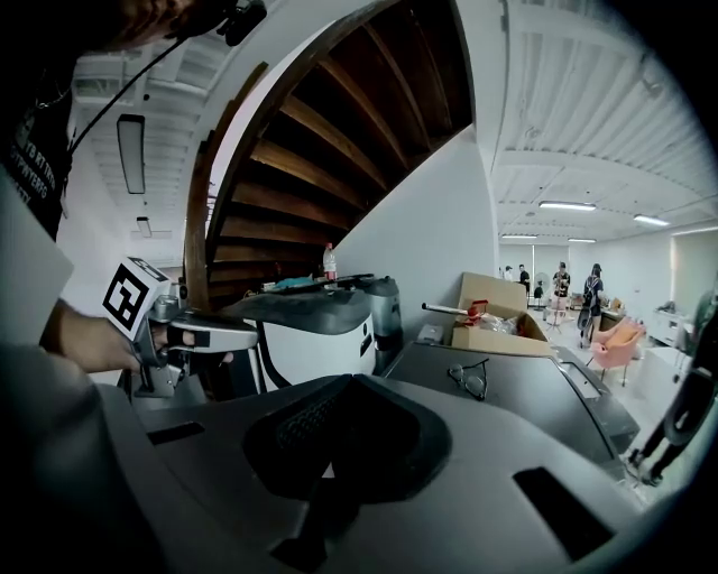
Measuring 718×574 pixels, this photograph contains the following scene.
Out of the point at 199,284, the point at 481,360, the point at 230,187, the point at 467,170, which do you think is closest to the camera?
the point at 481,360

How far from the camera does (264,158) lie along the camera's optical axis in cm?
67.4

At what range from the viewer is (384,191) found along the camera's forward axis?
4.626ft

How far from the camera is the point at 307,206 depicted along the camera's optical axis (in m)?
1.217

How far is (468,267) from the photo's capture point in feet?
4.213

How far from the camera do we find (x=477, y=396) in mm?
323

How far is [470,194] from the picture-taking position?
116.4 centimetres

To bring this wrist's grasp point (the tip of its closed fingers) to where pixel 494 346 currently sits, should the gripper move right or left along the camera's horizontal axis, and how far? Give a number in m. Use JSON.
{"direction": "right", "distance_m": 0.616}

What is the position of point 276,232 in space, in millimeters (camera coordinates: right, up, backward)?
(-646, 466, -1251)

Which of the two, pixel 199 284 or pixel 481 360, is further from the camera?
pixel 199 284

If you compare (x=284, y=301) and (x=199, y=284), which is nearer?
(x=284, y=301)

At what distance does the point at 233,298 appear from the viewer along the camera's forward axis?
59.77 inches

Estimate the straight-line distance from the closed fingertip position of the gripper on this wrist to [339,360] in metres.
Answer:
0.469

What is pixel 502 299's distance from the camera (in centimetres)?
105.9

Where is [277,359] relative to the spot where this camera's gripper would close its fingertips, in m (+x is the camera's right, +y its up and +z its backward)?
(-0.256, -0.179, -0.405)

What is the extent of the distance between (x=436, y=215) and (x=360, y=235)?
756mm

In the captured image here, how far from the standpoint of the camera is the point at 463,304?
116.8cm

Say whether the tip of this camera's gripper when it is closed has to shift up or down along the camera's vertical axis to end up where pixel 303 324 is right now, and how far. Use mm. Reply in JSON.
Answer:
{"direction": "down", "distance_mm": 54}

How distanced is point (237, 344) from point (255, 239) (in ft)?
4.138

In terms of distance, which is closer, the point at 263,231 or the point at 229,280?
the point at 263,231

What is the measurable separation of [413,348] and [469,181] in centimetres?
147.9

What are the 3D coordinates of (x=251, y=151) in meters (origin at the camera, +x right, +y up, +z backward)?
(-0.490, 0.650, -0.583)

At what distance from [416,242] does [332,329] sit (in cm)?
124.7

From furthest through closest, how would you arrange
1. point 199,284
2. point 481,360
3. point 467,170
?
point 467,170 > point 199,284 > point 481,360

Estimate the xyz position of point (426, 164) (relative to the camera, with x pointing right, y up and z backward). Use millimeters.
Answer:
(636, 1140, -1250)

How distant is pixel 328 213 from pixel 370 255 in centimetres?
57.4

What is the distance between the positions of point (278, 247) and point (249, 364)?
1212mm
